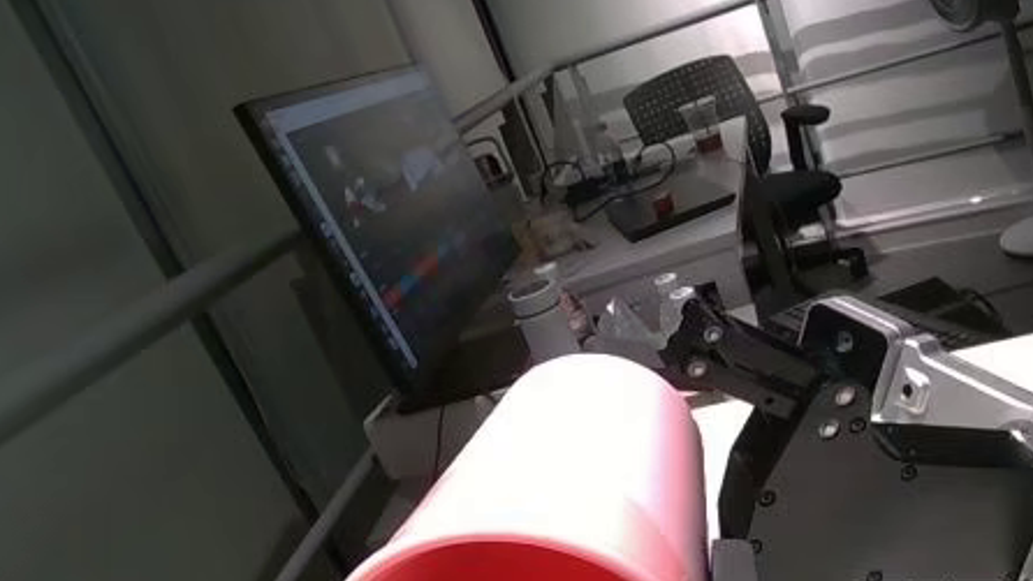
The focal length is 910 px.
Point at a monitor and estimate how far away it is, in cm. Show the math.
Pixel: (374, 172)
Edges: (326, 86), (464, 322)
Size in pixels = √((464 - 326)² + (322 - 86)²) = 273 px
Real size ≈ 35.8 cm
Distance from the camera = focal length × real size / size in pixels = 910 × 35.8 / 273 = 119.3 cm
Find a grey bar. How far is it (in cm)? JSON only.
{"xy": [19, 399], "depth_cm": 76.7}
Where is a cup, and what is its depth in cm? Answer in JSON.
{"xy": [559, 531], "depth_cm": 13.0}
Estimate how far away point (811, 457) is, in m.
0.249
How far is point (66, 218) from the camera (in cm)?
117.3
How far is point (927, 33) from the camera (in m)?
3.264
